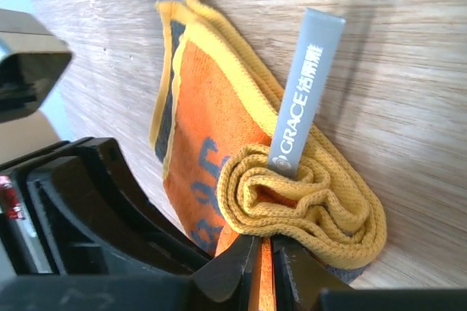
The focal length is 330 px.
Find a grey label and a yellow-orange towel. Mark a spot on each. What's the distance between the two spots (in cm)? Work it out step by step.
Grey label: pixel (320, 32), depth ≈ 9.8 cm
Yellow-orange towel: pixel (219, 96), depth ≈ 15.5 cm
Difference in the image plane ≈ 3.9 cm
Depth difference = 15.5 - 9.8 = 5.7 cm
Total distance = sqrt(difference in the image plane^2 + depth difference^2) = sqrt(3.9^2 + 5.7^2) = 6.9 cm
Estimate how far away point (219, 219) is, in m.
0.185
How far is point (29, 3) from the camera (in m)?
0.528
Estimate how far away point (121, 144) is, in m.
0.366
